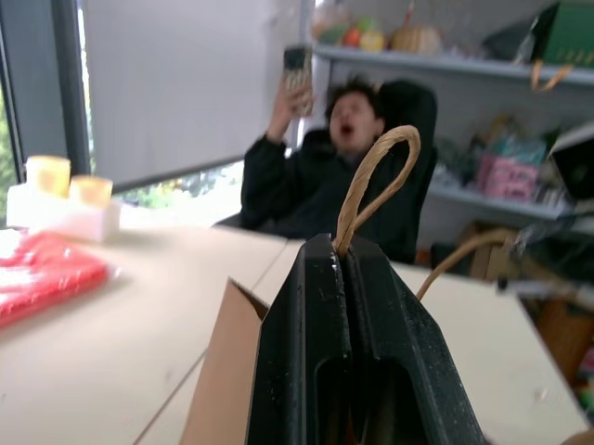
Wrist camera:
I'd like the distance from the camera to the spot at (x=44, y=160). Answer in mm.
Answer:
575 mm.
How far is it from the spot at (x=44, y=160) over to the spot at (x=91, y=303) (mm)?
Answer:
279 mm.
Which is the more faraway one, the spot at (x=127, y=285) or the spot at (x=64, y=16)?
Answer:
The spot at (x=64, y=16).
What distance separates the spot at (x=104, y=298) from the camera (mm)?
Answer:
458 mm.
